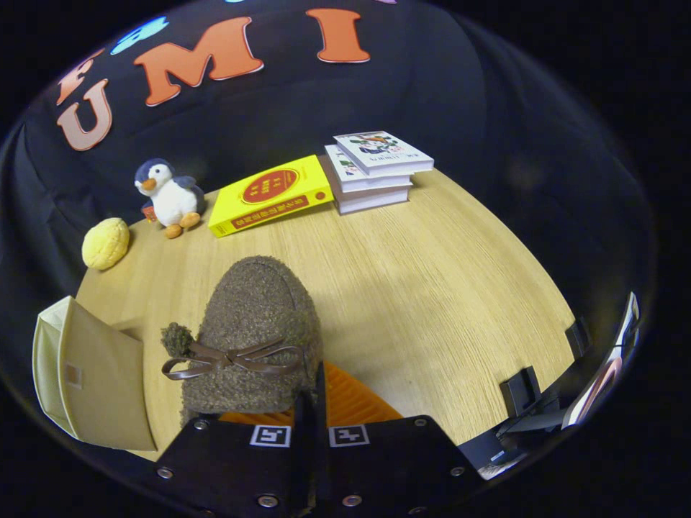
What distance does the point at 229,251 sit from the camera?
414 millimetres

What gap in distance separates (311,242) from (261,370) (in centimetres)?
33.0

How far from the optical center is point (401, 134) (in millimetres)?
648

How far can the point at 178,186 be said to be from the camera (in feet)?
1.416

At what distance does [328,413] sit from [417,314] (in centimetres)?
25.4

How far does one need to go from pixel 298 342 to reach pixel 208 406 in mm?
66

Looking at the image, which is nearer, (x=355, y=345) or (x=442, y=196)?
(x=355, y=345)

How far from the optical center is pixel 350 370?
0.261 metres

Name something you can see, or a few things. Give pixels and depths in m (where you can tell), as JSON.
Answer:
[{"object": "fuzzy brown shoe", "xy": [255, 331], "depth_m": 0.123}, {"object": "beige storage box", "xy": [87, 374]}, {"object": "wooden table", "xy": [432, 287], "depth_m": 0.339}]

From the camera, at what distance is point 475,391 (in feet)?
0.738

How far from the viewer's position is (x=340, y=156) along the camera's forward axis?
53.1cm

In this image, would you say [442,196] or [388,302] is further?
[442,196]

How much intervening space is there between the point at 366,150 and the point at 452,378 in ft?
1.711

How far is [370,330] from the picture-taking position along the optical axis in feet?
0.983

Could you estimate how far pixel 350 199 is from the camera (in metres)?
0.446

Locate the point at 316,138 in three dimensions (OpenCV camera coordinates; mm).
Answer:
(-72, -409, 609)

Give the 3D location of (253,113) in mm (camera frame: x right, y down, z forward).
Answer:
(-231, -470, 498)

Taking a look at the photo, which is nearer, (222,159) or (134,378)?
(134,378)
